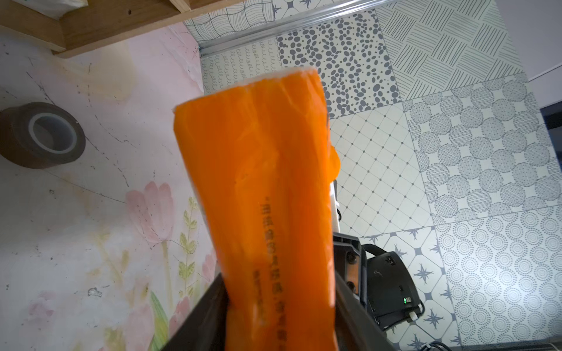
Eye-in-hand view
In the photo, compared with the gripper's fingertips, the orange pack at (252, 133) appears higher.
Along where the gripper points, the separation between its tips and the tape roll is 0.124 m.
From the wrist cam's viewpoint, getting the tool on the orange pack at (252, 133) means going up.
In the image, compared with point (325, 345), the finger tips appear higher.
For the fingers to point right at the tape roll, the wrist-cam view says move up.
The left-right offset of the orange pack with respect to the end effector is 0.008 m to the left.
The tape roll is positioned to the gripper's left.
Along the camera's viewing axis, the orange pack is 0.065 m out.
